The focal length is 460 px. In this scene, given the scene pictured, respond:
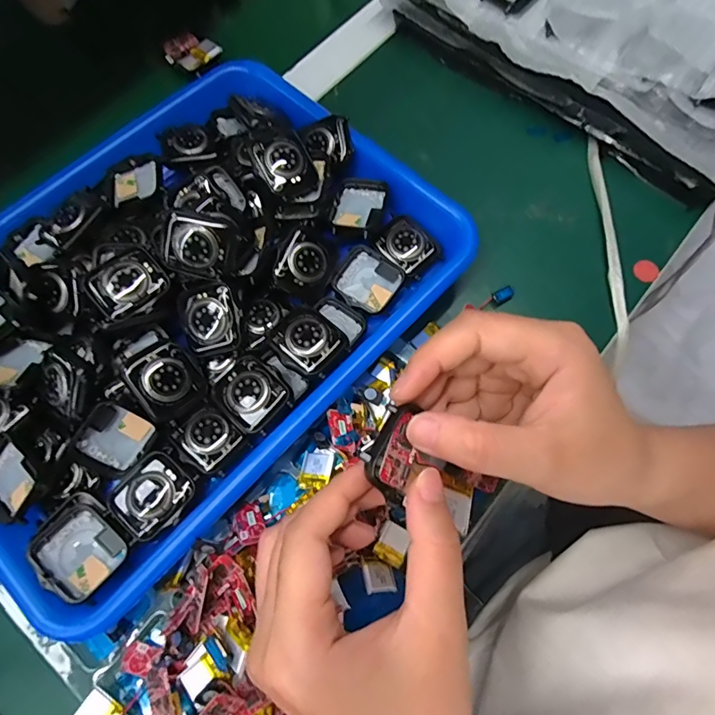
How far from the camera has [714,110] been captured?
294 millimetres

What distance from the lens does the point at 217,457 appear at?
257 millimetres

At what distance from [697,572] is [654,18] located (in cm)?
33.3

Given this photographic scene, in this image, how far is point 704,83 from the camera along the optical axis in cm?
29.0

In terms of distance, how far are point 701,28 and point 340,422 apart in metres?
0.34

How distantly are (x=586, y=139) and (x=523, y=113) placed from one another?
0.05 metres

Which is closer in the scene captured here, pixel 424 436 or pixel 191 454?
pixel 424 436

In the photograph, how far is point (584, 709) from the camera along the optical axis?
0.22m

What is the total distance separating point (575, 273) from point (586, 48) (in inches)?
6.02

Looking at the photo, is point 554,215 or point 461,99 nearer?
point 554,215

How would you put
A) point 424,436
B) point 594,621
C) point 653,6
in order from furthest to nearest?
point 653,6
point 594,621
point 424,436

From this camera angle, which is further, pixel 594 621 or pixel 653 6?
pixel 653 6

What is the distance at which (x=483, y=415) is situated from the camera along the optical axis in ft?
0.74

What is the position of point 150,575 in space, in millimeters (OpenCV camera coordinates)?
(-103, 109, 231)

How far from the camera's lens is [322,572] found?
0.16 metres

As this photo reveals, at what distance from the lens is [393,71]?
1.292 ft

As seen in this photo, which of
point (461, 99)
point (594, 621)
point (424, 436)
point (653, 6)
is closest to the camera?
point (424, 436)

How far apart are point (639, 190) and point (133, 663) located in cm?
44.7

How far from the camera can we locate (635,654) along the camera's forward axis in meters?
0.22

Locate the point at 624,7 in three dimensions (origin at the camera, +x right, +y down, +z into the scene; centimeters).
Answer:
(17.3, -22.6, 29.9)

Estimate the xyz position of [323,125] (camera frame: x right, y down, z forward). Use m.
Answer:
(-0.023, -0.159, 0.316)

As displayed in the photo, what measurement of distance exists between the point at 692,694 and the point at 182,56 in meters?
0.53

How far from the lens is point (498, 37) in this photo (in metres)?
0.33
